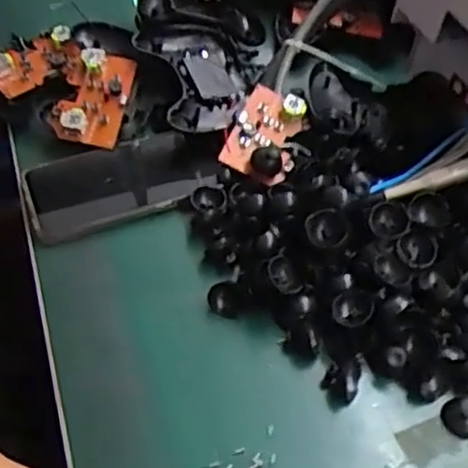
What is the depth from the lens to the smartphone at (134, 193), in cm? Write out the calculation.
Opposite edges: (25, 200), (221, 144)
Real size parallel to the image plane ≈ 16.7 cm
Size in the image = √((221 - 25)² + (200 - 144)²) = 204 px
Focal length ≈ 660 px
Depth = focal length × real size / size in the image = 660 × 16.7 / 204 = 54.0 cm
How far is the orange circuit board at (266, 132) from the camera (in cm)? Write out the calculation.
Opposite edges: (281, 95), (241, 173)
Real size parallel to the image plane ≈ 7.4 cm
Size in the image = √((281 - 241)² + (173 - 95)²) = 88 px
Depth = focal length × real size / size in the image = 660 × 7.4 / 88 = 55.5 cm
